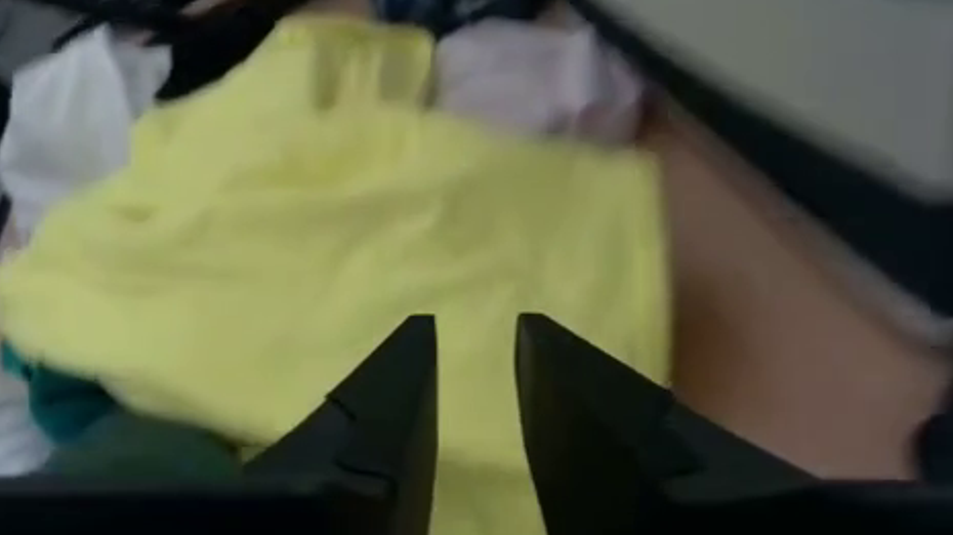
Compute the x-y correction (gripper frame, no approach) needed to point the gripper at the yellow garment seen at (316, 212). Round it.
Left 5 cm, then down 4 cm.
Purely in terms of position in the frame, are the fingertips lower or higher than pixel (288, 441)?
Higher.
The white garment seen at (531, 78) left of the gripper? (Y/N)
N.
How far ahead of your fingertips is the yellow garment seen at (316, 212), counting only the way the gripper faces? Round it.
19 cm.
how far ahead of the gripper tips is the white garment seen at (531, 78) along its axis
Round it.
30 cm.
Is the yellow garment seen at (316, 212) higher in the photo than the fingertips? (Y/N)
Y.
